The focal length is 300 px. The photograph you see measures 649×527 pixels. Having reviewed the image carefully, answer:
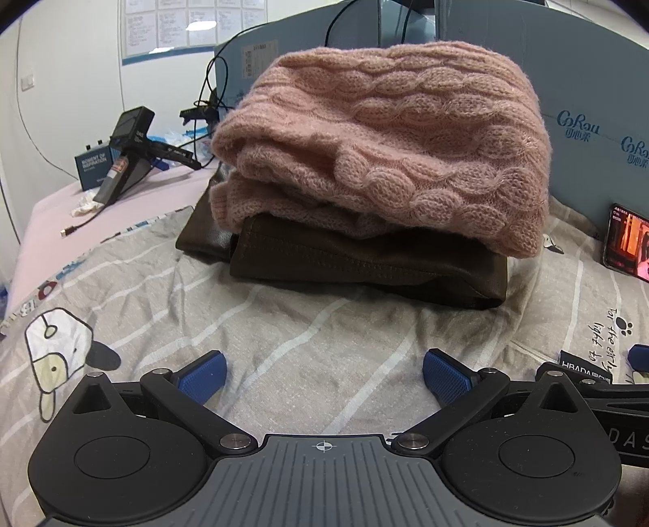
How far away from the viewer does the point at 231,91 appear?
540mm

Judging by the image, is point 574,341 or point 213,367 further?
point 574,341

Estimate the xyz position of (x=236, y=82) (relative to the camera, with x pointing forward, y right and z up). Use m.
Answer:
(0.520, -0.189, 0.414)

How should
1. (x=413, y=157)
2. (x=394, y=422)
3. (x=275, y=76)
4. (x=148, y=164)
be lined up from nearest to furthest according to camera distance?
(x=394, y=422), (x=413, y=157), (x=275, y=76), (x=148, y=164)

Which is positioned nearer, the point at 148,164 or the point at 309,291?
the point at 309,291

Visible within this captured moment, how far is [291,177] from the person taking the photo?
0.15 m

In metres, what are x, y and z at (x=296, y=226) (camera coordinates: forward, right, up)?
(0.175, -0.017, 0.031)

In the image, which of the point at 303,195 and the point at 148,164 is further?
the point at 148,164

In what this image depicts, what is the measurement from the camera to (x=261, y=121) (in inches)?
5.91

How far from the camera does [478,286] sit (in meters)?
0.16

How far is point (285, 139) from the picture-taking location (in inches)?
5.89

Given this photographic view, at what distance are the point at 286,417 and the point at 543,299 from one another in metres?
0.19

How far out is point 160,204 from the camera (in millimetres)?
382

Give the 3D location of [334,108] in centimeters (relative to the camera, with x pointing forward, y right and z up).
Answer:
(17.4, 0.5, 11.0)

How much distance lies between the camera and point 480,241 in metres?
0.16

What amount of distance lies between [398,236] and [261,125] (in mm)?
101

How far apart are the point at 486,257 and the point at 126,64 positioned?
2.11m

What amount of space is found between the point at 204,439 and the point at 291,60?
21.7cm

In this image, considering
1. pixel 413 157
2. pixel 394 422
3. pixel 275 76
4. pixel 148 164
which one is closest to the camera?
pixel 394 422

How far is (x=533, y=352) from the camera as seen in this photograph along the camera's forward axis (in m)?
0.15

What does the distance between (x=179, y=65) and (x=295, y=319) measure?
2.15 metres

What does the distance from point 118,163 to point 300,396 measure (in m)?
0.51

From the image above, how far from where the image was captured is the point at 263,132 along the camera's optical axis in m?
0.15
